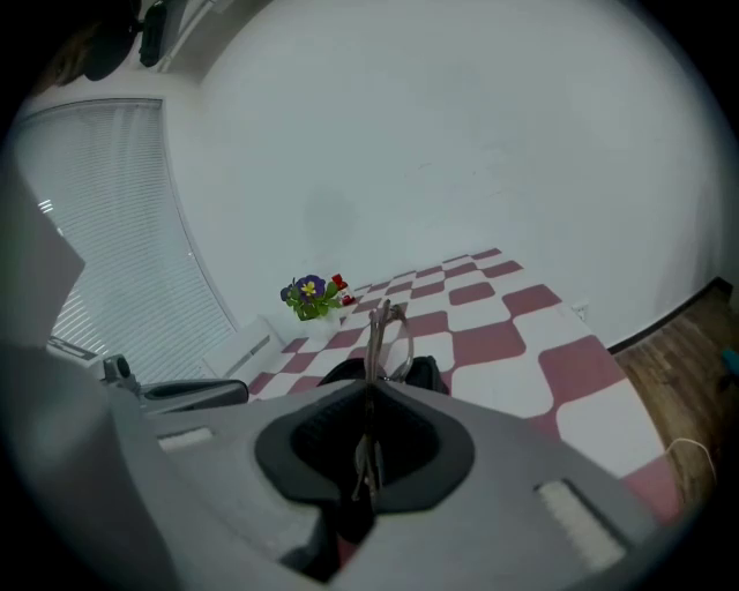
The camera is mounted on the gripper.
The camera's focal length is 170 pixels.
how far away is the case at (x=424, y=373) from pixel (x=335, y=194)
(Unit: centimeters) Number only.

62.0

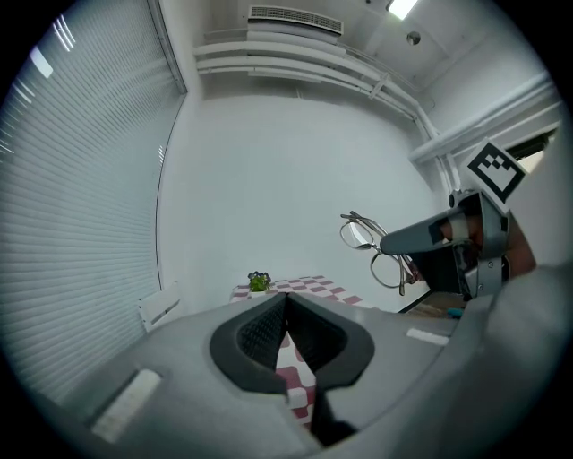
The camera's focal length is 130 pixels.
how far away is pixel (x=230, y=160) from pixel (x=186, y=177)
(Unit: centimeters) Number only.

38.0

